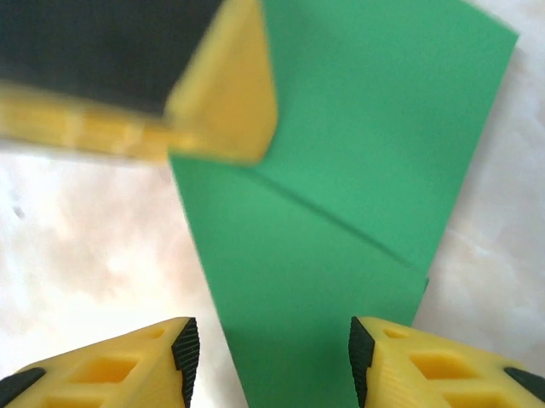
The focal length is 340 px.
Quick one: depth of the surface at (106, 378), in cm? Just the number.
7.3
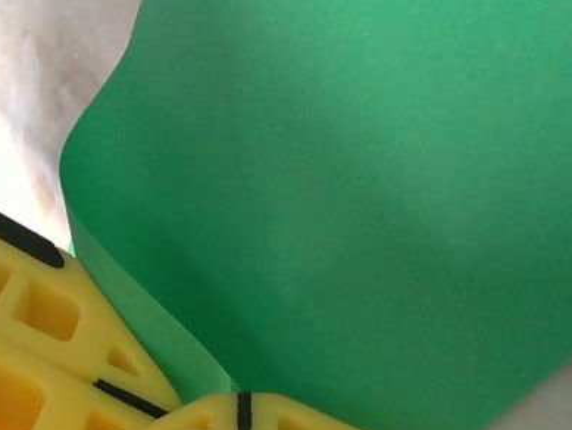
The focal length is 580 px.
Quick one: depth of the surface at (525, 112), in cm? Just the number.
7.0
